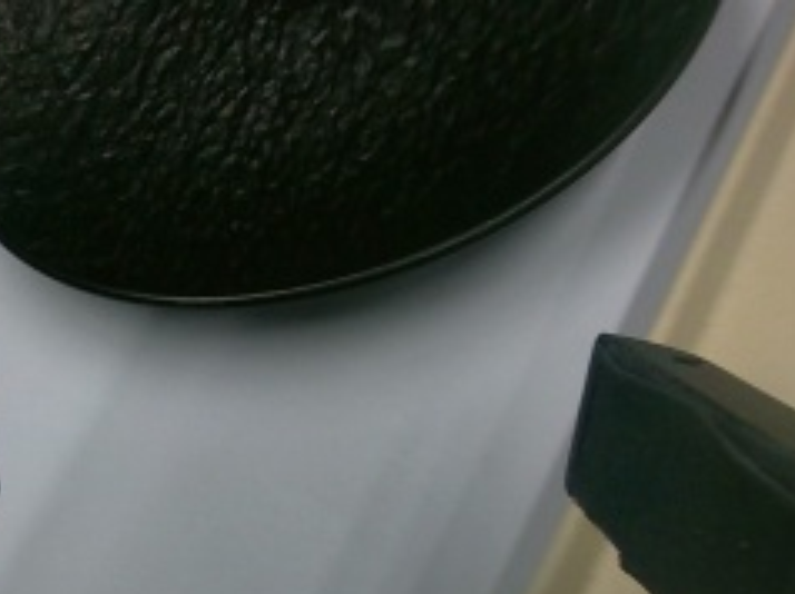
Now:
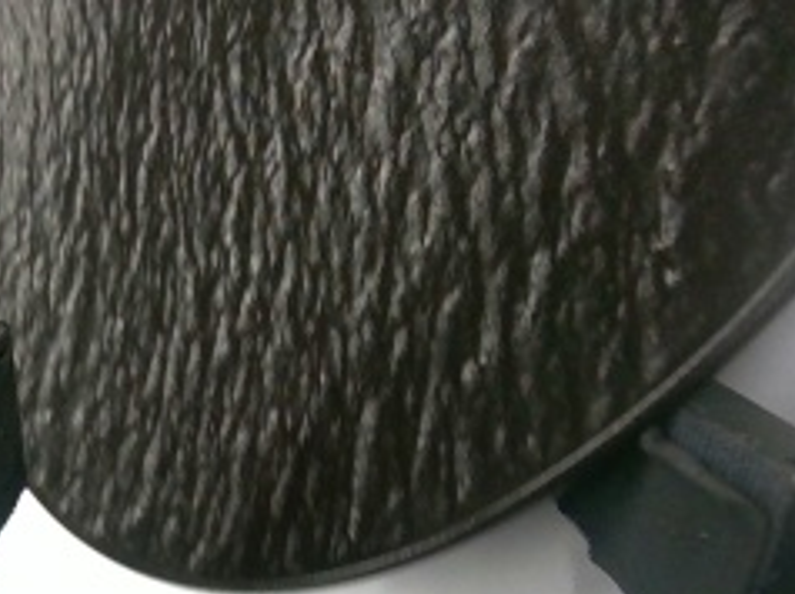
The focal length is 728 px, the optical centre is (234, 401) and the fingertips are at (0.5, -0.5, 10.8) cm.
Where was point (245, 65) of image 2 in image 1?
[266, 32]
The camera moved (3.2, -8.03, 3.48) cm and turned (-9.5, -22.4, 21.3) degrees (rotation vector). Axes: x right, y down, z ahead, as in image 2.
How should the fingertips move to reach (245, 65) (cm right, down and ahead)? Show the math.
Match in image 1: (266, 32)
Lens distortion: small
Corrected for the turn = (266, 32) rotated by (9.5, 22.4, -21.3) degrees = (391, -205)
Parallax in y = -205 - 65 = -270 px
Pixels from centre = -205 - 401 = -606 px
Depth = (focal length · move down - pixels from centre · move ahead) / parallax = (728 · (-8.03) - (-606) · 3.48) / (-270) = (-5845.84 - (-2108.88)) / (-270) = -3736.96 / (-270) = 13.8 cm
Right of the camera = (x - centre x) · depth / focal length = (245 - 234) · 13.8 / 728 = 0.2 cm
Down from the camera = (y - centre y) · depth / focal length = (65 - 401) · 13.8 / 728 = -6.4 cm
From the fingertips = (right, down, depth) - fingertips = (0.2, -6.4, 13.8) - (0.5, -0.5, 10.8) = (-0.3, -5.9, 3.0) cm
Is that point where the fingertips would close? no
